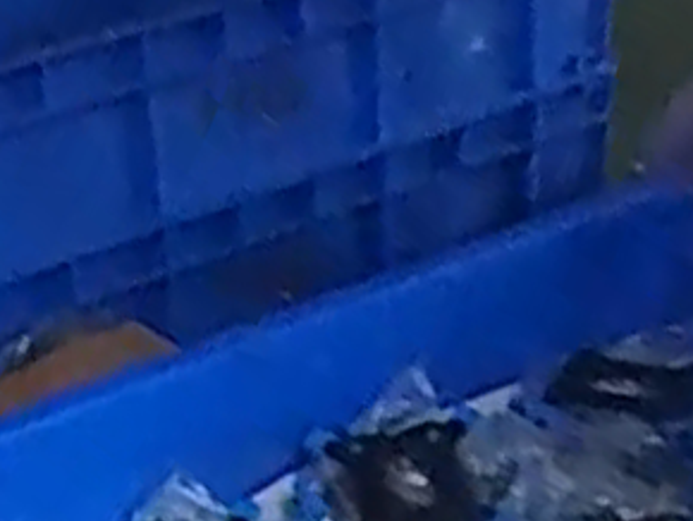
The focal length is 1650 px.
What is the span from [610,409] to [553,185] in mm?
537

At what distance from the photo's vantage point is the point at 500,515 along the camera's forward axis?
0.782 meters

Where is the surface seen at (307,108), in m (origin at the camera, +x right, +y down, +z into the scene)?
(-0.030, -0.113, 1.229)

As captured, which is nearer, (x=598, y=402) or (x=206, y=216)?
(x=598, y=402)

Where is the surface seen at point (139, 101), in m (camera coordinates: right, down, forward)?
(-0.143, -0.110, 1.135)

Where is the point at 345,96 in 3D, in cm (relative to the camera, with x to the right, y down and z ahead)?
(-0.1, -12.3, 124.6)

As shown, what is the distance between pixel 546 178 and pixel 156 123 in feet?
1.237

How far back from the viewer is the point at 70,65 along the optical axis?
3.605 ft

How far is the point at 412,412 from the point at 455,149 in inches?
19.69

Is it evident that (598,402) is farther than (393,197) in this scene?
No

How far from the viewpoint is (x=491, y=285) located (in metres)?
0.967

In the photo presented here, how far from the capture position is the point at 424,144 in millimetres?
1285

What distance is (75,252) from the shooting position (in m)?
1.124

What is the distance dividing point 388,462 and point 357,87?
19.54 inches

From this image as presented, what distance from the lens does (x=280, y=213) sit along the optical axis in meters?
1.251

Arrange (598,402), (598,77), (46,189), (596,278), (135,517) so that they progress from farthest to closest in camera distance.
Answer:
(598,77), (46,189), (596,278), (598,402), (135,517)

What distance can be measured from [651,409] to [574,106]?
1.763 ft

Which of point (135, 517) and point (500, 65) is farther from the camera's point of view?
point (500, 65)

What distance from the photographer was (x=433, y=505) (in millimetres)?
789

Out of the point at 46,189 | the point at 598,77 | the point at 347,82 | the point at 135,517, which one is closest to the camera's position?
the point at 135,517

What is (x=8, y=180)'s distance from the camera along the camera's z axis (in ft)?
3.575

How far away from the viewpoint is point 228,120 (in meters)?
1.191

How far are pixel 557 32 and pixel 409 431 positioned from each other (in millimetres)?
588
